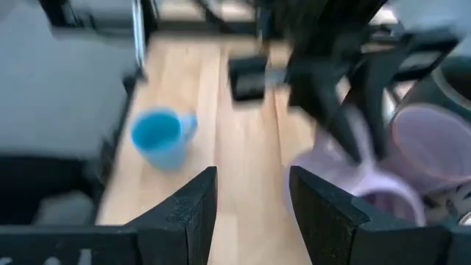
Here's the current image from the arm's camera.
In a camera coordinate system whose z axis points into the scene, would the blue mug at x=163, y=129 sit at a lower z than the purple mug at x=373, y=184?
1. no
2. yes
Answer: 1
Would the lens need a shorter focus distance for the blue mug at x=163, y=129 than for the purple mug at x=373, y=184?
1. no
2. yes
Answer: 1
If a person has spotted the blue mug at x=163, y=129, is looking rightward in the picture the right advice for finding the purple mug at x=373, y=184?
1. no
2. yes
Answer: 2
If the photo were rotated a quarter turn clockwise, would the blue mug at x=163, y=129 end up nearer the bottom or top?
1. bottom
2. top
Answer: 2
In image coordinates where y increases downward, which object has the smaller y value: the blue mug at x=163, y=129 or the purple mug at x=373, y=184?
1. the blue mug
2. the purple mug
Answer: 1
